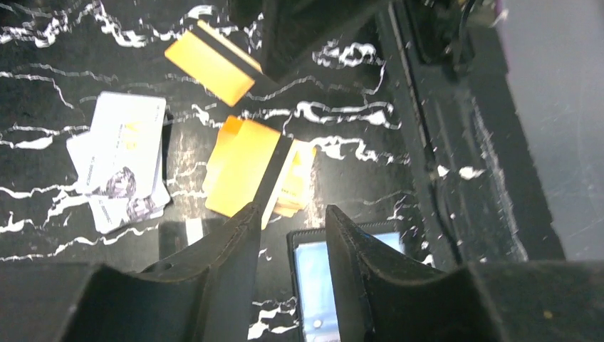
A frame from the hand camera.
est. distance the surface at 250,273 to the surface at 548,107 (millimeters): 423
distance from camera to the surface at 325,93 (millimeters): 319
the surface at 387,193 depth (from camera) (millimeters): 305
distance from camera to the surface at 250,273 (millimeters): 116
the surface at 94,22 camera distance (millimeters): 294
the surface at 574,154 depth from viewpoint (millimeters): 356
